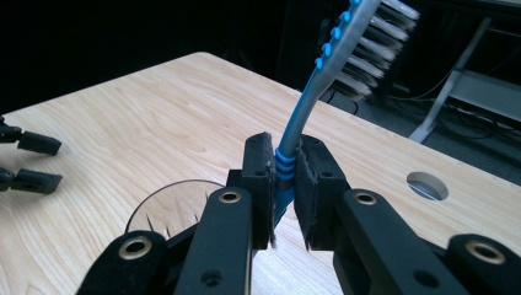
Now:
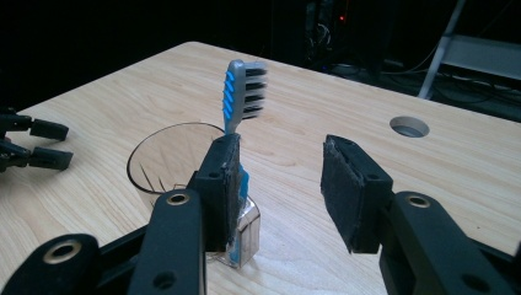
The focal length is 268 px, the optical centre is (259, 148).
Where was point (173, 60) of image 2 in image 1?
[182, 72]
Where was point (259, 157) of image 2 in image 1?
hidden
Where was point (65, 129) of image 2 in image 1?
[58, 144]
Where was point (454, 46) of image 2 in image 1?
[463, 81]
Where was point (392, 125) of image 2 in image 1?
[408, 181]
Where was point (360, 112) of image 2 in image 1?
[376, 161]
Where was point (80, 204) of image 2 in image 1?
[63, 241]
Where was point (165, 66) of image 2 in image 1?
[173, 78]
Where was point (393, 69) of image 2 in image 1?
[399, 94]
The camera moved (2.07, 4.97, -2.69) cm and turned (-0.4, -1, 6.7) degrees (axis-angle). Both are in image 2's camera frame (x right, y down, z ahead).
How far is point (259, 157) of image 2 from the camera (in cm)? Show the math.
Match in image 1: hidden, so can't triangulate
Estimated depth: about 33.5 cm
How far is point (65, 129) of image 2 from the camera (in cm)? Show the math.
Match in image 1: (58, 144)
Lens distortion: small
With the camera's turn undone = (58, 144) rotated by (0.4, 1, -6.7) degrees = (66, 165)
Disparity in y = 165 - 129 = 36 px
Pixels from centre = 165 - 148 = 17 px
Depth = (focal length * move down - pixels from centre * move ahead) / disparity = (268 * 4.97 - 17 * (-2.69)) / 36 = (1331.96 - (-45.73)) / 36 = 1377.69 / 36 = 38.3 cm
